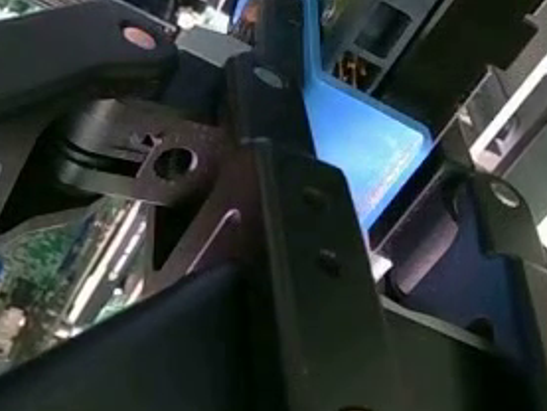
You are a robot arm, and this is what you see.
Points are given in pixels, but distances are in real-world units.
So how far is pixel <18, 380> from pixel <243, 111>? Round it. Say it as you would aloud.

five centimetres

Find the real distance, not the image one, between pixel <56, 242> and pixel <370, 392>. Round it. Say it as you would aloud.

thirty-eight centimetres

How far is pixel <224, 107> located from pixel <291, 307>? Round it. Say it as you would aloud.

five centimetres

